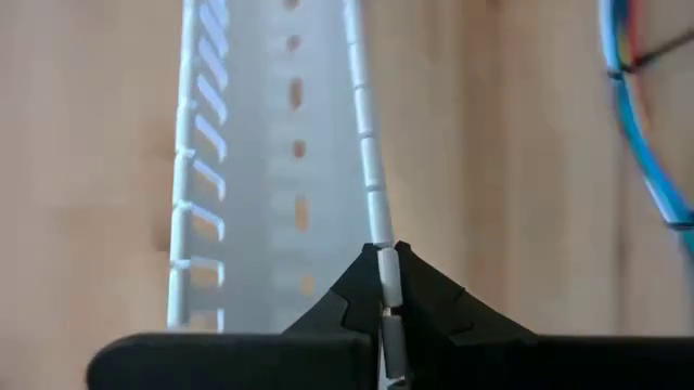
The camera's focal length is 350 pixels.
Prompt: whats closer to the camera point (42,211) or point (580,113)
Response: Point (42,211)

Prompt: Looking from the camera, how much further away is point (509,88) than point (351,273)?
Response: 134 mm

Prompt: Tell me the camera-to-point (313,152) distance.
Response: 201 mm

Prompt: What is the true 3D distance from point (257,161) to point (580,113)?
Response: 203 mm

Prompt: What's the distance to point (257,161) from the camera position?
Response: 197 mm

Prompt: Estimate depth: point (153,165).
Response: 190 mm

